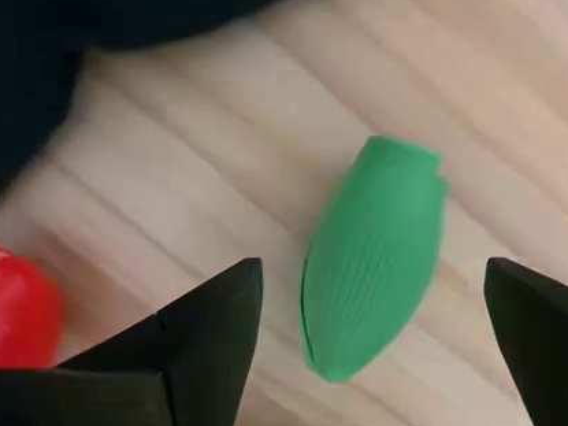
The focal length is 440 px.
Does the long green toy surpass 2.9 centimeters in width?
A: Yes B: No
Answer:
A: Yes
